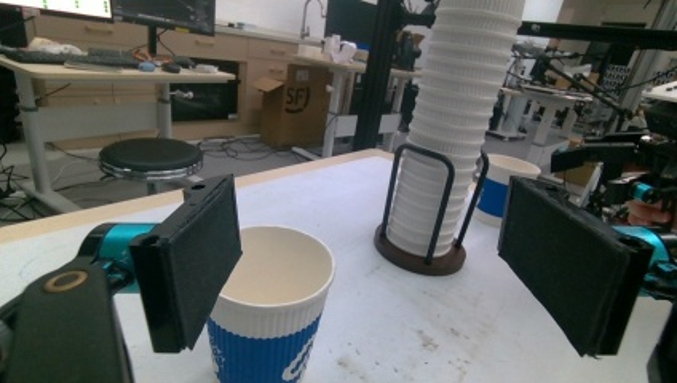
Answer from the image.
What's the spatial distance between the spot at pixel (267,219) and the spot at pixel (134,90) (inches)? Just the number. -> 75.6
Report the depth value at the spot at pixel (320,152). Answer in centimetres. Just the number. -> 276.3
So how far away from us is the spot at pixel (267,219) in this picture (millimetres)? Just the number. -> 429
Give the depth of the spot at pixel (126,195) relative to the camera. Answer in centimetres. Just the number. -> 173.6
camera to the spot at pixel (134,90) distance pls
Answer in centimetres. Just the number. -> 192.1
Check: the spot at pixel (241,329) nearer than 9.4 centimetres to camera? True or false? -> False.
